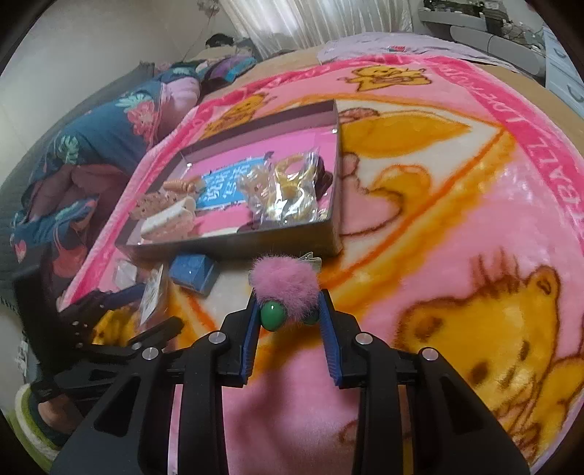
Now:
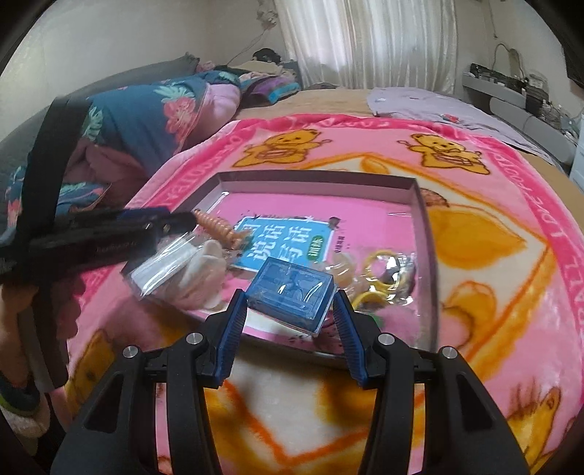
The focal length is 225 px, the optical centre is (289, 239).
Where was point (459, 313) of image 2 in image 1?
[386, 193]
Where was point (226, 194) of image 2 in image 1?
[190, 165]
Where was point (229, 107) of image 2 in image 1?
[189, 97]
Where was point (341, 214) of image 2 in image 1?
[276, 148]
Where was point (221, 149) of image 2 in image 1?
[186, 135]
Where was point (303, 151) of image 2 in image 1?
[251, 112]
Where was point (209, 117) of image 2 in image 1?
[171, 111]
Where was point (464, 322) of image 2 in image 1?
[391, 199]
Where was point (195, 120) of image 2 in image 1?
[157, 117]
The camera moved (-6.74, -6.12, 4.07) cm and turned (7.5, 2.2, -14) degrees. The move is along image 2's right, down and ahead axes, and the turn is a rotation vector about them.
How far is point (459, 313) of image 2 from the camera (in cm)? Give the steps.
Match in image 1: (386, 193)
Lens distortion: too large to triangulate
Estimated depth ≈ 14.7 cm
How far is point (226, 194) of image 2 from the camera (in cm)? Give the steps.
Match in image 1: (190, 165)
Lens distortion: too large to triangulate
Estimated depth ≈ 35.9 cm
